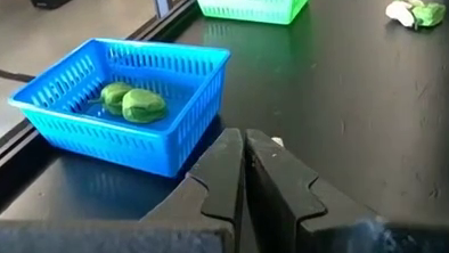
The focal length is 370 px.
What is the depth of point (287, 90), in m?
0.350
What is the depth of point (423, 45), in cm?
38.8
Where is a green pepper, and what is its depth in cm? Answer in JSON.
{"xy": [145, 105], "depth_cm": 32.2}
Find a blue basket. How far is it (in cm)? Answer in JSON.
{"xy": [176, 70], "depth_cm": 34.2}
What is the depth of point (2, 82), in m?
2.314
